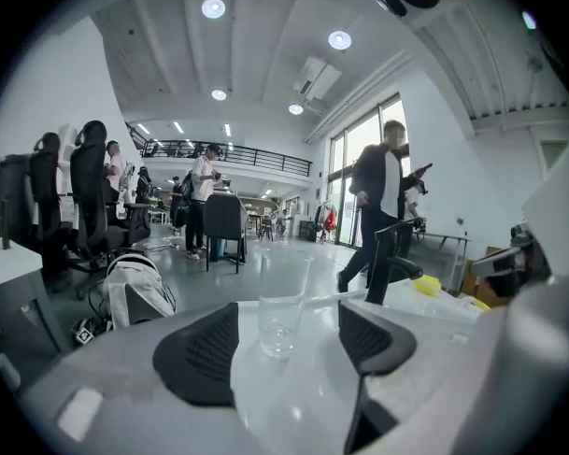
Who's farther from the camera here, point (275, 103) or point (188, 180)? -> Point (275, 103), by depth.
Along the optical axis, what's the offset from point (197, 165) to point (320, 255)? -> The gap is 1.22m.
camera to point (359, 170) distance pls -> About 1.09m.
Checking: how far is point (339, 270) from my camera right now? -> Somewhere near 2.05m.
For this image, determine the depth of point (178, 251). -> About 1.89m.
So how far is point (188, 180) from point (178, 251)? -> Just about 1.09m.
Between point (320, 255) and point (359, 170), what's the distance? -> Estimated: 2.12m.
